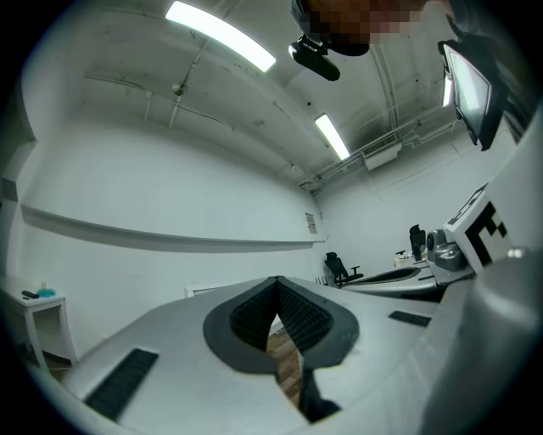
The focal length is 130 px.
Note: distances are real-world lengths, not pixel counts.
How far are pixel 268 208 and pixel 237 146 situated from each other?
115.3 centimetres

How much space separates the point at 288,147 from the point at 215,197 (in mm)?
1677

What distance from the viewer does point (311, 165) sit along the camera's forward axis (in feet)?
9.10

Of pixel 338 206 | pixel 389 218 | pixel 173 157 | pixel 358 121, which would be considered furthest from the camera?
pixel 338 206

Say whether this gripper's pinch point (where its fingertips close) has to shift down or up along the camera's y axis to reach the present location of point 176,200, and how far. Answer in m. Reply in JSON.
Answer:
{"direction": "up", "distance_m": 0.204}

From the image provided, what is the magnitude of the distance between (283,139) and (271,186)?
2.907ft

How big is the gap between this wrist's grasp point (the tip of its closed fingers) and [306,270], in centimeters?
260.9

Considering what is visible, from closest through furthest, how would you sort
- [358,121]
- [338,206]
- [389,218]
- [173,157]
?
[173,157]
[358,121]
[389,218]
[338,206]

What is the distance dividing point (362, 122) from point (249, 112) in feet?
6.77

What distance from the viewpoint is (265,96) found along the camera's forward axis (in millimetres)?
1355

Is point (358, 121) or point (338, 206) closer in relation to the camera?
point (358, 121)

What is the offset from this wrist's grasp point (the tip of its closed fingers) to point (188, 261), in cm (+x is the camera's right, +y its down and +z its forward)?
(-87.2, 41.8, 102.9)

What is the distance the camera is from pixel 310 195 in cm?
349.0

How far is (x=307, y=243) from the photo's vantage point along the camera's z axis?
274.3cm

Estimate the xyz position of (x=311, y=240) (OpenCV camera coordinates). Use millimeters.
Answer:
(850, 537, 2704)

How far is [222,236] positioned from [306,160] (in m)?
2.32

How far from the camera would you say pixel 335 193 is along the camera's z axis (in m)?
3.22

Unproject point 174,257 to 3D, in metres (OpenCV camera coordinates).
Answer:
(-0.976, 0.412, 1.054)

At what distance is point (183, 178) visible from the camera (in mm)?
1261

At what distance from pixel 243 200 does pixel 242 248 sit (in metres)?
0.67

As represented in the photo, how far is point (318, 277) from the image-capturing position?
258.7cm

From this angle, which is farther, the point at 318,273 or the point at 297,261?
the point at 318,273

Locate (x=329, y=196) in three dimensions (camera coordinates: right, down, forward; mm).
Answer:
(1562, -518, 3339)

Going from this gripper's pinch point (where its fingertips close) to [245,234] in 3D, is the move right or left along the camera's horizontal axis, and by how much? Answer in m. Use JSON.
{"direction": "left", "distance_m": 0.356}

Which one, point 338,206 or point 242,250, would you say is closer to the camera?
point 242,250

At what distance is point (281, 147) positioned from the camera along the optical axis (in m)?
2.26

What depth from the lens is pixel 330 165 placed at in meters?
2.53
